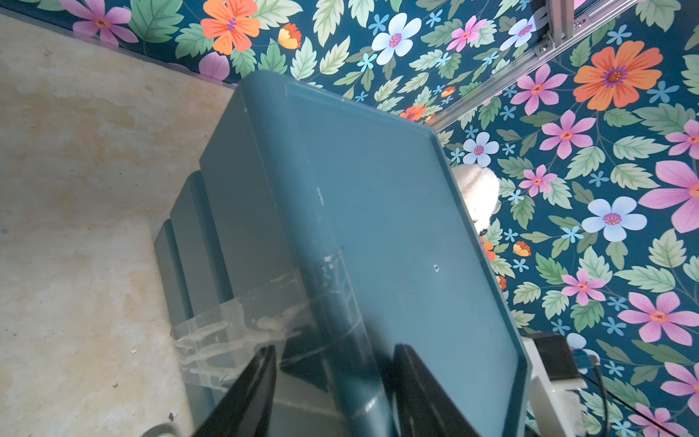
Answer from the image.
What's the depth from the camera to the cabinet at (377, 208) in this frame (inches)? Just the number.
5.0
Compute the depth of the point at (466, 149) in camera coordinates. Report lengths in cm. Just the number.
71.2
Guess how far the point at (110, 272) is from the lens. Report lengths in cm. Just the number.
21.1
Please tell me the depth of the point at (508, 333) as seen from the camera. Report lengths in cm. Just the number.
19.7
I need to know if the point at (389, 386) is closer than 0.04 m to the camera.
No
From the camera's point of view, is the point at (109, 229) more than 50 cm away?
No
